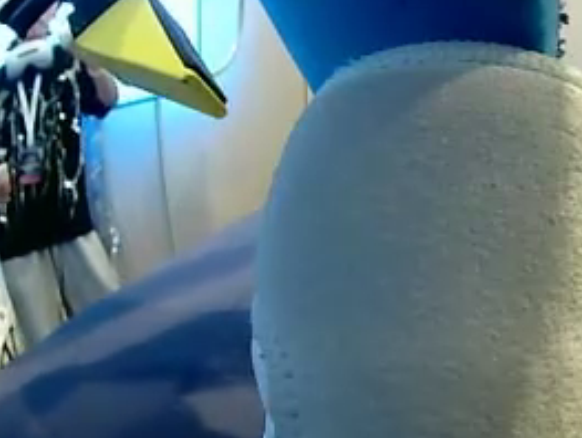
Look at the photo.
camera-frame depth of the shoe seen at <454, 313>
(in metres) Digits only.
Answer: 0.05
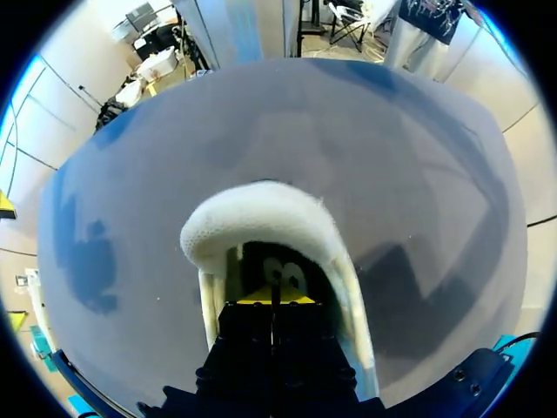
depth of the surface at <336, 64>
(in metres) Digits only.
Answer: 0.20
